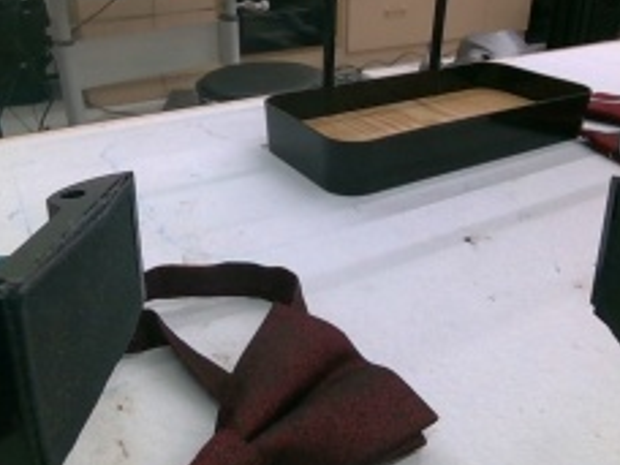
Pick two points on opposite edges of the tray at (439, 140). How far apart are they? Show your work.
Actual size ≈ 19.6 cm
Edge pixels: (273, 152), (584, 102)
Apparent size = √((584 − 273)² + (152 − 102)²) = 315 px
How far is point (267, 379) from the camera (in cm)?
15.3
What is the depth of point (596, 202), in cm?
29.7
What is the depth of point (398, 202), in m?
0.30
